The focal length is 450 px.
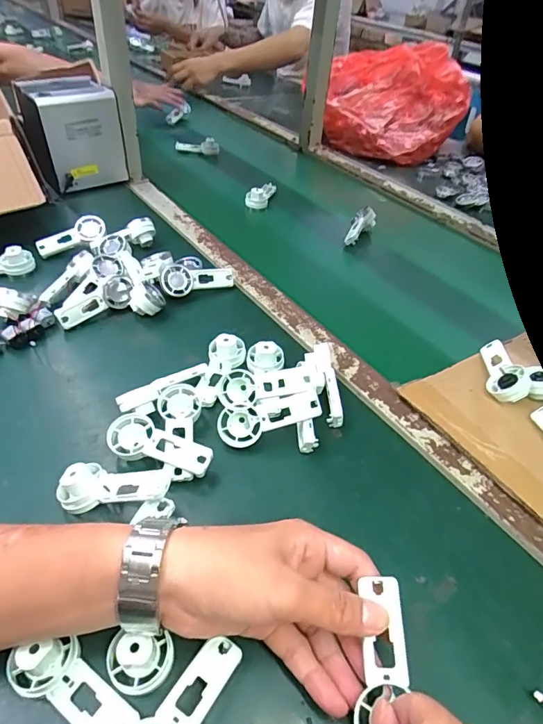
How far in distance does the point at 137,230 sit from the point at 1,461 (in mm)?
369

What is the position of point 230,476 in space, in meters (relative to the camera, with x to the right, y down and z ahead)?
(-0.037, 0.103, 0.409)

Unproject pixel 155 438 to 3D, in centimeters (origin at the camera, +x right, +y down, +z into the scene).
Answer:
(-10.0, 6.5, 39.2)

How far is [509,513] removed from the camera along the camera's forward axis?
15.06 inches

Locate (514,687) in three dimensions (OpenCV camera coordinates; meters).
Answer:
(0.157, 0.210, 0.294)

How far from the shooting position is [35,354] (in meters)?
0.500

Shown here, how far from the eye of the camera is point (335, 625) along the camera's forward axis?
25.4 centimetres

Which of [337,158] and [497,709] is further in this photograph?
[337,158]

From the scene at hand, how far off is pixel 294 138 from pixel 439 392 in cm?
89.2

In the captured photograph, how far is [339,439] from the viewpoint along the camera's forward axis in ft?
1.421

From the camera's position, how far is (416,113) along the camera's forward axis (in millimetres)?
1037

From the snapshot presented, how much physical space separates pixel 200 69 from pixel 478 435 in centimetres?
138.8

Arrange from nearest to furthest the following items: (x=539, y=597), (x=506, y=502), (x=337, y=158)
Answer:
(x=539, y=597) → (x=506, y=502) → (x=337, y=158)

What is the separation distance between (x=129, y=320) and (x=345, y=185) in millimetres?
668

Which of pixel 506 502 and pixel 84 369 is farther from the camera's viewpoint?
pixel 84 369

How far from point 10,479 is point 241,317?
0.297m

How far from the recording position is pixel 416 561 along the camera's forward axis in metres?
0.351

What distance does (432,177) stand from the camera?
3.266 ft

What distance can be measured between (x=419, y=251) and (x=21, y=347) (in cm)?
66.8

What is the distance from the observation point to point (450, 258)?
79.8 cm

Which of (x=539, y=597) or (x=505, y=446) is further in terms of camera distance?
(x=505, y=446)

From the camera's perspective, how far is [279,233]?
0.801 metres

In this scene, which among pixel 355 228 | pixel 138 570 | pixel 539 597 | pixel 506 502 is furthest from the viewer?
pixel 355 228
